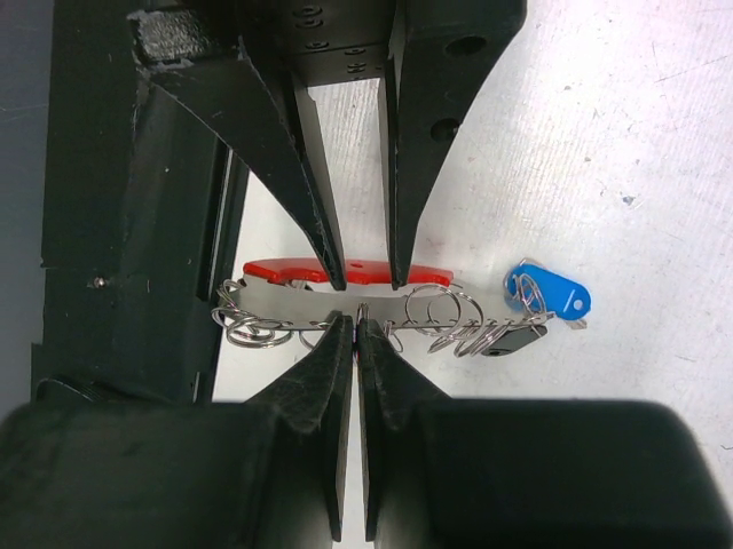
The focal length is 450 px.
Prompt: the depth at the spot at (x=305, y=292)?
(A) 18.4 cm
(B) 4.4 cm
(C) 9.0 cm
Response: (A) 18.4 cm

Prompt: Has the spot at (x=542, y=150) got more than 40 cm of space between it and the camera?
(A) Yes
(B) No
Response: (B) No

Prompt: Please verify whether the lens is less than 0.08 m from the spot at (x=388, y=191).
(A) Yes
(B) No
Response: (B) No

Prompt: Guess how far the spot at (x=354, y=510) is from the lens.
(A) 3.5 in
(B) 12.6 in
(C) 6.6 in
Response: (B) 12.6 in

